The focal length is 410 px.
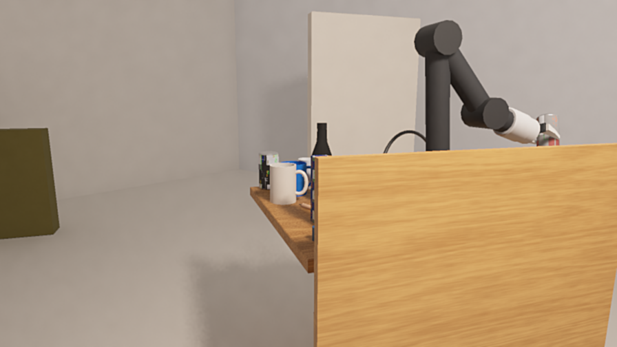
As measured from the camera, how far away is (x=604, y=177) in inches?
34.12

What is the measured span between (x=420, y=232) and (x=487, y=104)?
38.0 centimetres

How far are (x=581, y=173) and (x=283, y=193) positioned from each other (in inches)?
28.24

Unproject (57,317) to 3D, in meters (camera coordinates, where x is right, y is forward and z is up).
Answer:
(-1.090, 1.773, -0.624)

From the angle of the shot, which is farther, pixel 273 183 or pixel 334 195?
pixel 273 183

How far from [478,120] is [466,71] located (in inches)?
4.54

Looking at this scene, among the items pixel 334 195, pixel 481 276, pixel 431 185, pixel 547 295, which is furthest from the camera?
pixel 547 295

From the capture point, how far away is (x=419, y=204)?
737 millimetres

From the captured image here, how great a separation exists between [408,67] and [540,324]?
2.189 meters

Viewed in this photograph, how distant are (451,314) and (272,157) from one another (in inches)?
29.16

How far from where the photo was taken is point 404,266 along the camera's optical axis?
0.751 m

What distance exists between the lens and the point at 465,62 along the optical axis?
0.925m

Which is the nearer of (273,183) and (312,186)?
(312,186)

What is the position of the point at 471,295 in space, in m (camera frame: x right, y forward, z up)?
(0.324, 0.813, -0.243)

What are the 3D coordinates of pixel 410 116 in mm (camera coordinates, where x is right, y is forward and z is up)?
(715, 2872, 400)

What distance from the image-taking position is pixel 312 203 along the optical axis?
1006mm

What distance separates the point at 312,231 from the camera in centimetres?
87.9

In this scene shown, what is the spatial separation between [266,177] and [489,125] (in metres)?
0.698

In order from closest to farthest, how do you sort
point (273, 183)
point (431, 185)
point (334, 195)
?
point (334, 195) < point (431, 185) < point (273, 183)

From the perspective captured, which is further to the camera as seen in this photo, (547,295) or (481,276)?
(547,295)

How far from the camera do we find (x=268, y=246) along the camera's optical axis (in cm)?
259.6

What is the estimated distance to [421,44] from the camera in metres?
0.934

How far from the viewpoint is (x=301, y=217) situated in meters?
1.056
